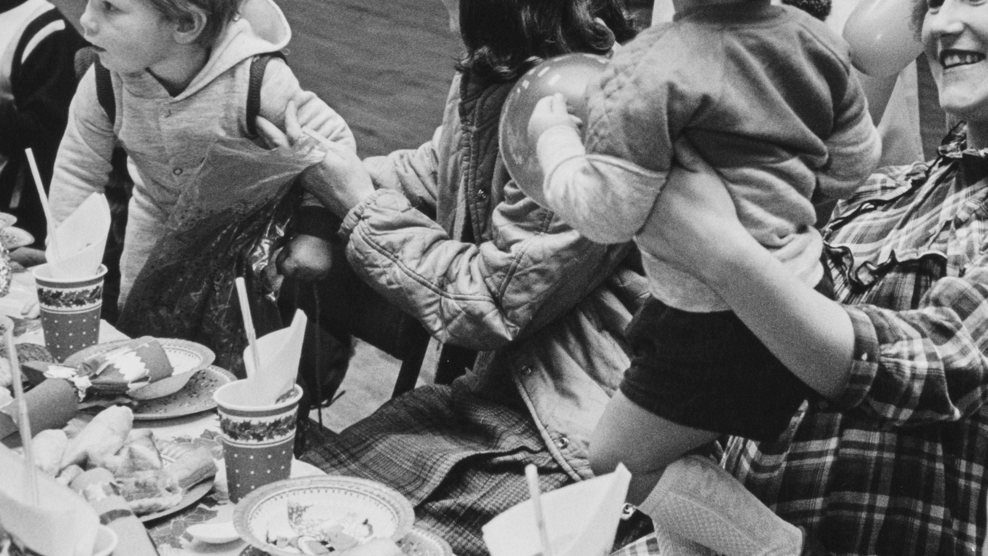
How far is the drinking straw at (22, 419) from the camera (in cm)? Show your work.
Edges: (9, 318), (34, 504)
Real size ≈ 14.4 cm
Apparent size = sqrt((34 - 9)^2 + (504 - 318)^2) = 188 px
Focal length ≈ 1600 px
Depth = focal length * real size / apparent size = 1600 * 14.4 / 188 = 122.6 cm
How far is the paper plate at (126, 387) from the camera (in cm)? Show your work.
Edges: (64, 365), (213, 365)
Real size ≈ 16.7 cm
Apparent size = 213 - 64 = 149 px
Depth = focal length * real size / apparent size = 1600 * 16.7 / 149 = 179.3 cm
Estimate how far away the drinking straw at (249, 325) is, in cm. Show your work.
Edges: (240, 276), (256, 372)
Real size ≈ 9.3 cm
Apparent size = sqrt((256 - 240)^2 + (372 - 276)^2) = 97 px
Depth = focal length * real size / apparent size = 1600 * 9.3 / 97 = 153.4 cm
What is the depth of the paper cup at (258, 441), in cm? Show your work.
Edges: (236, 380), (236, 502)
Real size ≈ 11.4 cm
Apparent size = 502 - 380 = 122 px
Depth = focal length * real size / apparent size = 1600 * 11.4 / 122 = 149.5 cm
